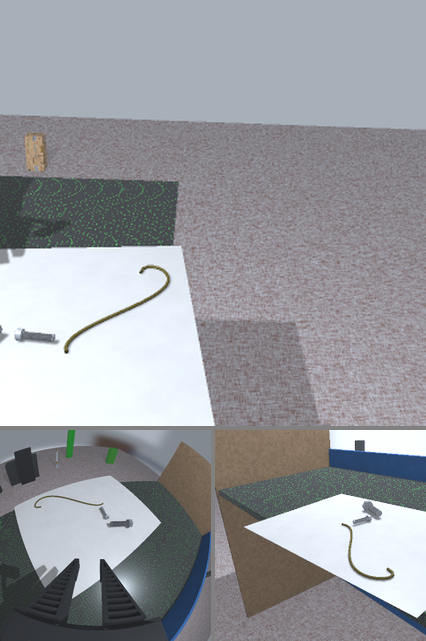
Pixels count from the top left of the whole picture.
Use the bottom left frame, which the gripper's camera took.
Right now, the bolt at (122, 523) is 28 cm from the gripper tips.
